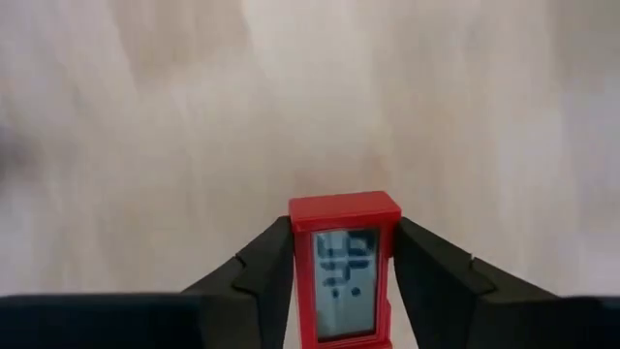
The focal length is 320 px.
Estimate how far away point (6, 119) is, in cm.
12.0
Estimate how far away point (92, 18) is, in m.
0.121
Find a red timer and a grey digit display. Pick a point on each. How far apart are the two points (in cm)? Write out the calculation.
Red timer: at (343, 223), depth ≈ 9.6 cm
Grey digit display: at (345, 247), depth ≈ 9.8 cm
Difference across the image ≈ 0.8 cm
Depth difference = 9.8 − 9.6 = 0.2 cm
Distance = √(difference across the image² + depth difference²) = √(0.8² + 0.2²) = 0.8 cm
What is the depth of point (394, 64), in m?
0.142
